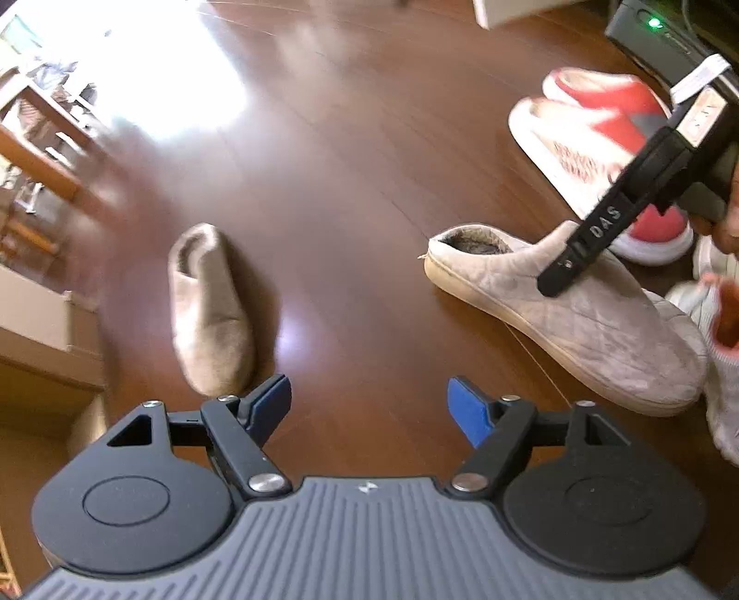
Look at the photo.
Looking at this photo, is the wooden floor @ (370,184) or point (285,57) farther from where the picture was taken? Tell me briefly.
Measured from the camera, the farther of the wooden floor @ (370,184) and point (285,57) is point (285,57).
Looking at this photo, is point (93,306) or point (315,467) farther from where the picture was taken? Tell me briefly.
Measured from the camera, the farther of point (93,306) and point (315,467) is point (93,306).
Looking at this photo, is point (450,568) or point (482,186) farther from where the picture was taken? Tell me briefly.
Measured from the camera, the farther of point (450,568) and point (482,186) is point (482,186).
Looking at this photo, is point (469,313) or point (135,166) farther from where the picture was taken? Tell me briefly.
Measured from the camera, the farther of point (469,313) and point (135,166) is point (135,166).
